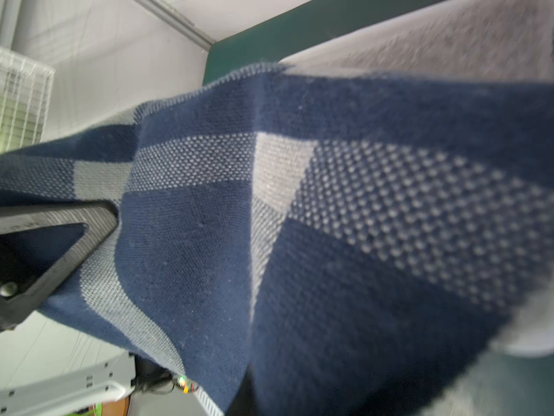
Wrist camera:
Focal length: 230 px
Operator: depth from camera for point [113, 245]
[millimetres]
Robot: 138 mm from the camera.
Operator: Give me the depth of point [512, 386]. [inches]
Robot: 8.9 in, roughly.
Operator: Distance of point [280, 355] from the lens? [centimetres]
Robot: 6.5 cm or so.
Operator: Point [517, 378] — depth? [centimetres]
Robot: Roughly 22.4 cm from the viewpoint.
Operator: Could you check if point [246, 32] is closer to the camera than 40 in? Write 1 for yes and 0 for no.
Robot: 1
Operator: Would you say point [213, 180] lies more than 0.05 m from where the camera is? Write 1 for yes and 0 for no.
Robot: 1
